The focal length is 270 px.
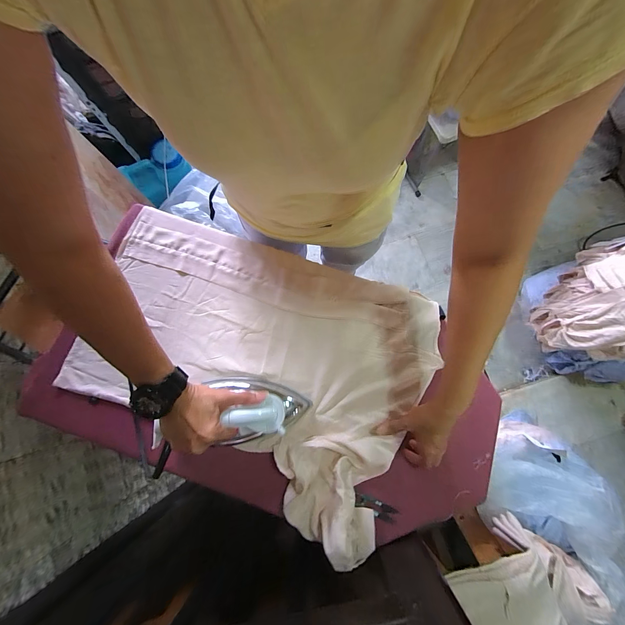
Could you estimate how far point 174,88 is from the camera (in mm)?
190

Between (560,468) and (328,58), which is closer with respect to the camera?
(328,58)

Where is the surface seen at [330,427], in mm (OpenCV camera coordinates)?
(33, 210, 482)

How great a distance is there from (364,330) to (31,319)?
68.8 centimetres

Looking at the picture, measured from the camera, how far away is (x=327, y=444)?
0.45 metres

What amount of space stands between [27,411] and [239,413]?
1.318 feet

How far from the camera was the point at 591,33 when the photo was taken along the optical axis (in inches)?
5.49

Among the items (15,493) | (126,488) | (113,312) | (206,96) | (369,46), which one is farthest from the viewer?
(126,488)

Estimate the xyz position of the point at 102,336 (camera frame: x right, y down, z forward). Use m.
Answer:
(-0.241, 0.028, 0.304)

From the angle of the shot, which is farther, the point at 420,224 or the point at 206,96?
the point at 420,224

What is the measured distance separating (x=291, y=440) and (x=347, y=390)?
0.439 ft

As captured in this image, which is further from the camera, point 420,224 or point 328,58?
point 420,224

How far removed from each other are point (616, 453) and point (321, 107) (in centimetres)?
181.1

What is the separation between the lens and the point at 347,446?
45.6cm

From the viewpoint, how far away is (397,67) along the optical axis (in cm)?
17.7

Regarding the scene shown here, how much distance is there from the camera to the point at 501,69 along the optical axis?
6.44 inches

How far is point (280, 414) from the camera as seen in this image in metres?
0.39

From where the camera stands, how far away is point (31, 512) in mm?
536

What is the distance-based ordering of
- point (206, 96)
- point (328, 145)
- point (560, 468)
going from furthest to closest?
point (560, 468) > point (328, 145) > point (206, 96)

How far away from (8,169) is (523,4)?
14.82 inches

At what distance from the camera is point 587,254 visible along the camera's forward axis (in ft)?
3.52

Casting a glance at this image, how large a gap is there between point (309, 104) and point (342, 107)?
0.03 m

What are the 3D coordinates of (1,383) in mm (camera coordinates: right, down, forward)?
(-648, 147, 552)
